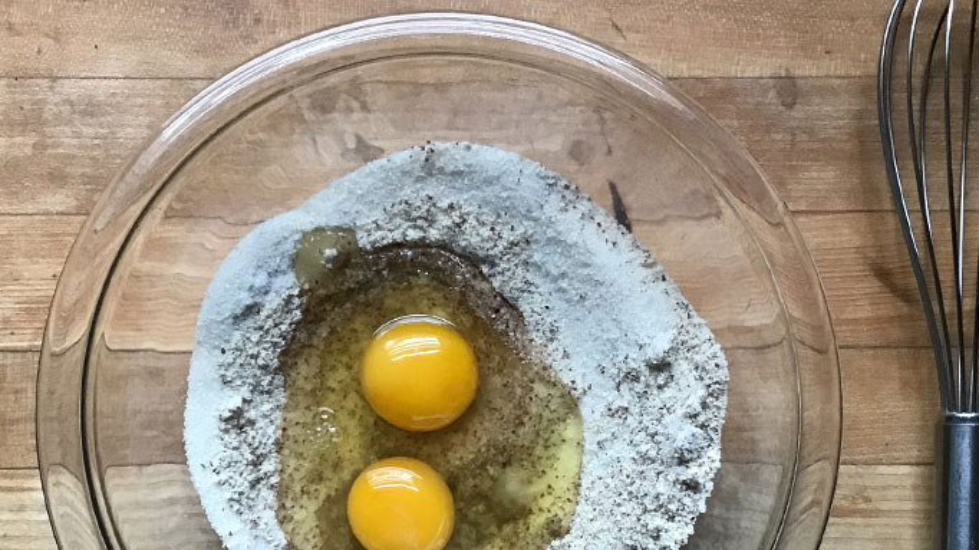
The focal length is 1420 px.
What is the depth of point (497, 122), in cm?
45.0
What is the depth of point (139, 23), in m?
0.451
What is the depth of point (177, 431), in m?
0.452
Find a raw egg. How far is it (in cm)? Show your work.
Location: (419, 374)
Edges: (371, 341), (467, 407)
Apparent size = sqrt((467 - 371)^2 + (407 - 341)^2) = 116 px
True size ≈ 3.8 cm
Distance from the camera = focal length * true size / apparent size = 1420 * 3.8 / 116 = 46.5 cm
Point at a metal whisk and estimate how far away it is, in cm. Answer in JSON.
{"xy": [972, 249], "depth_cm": 46.2}
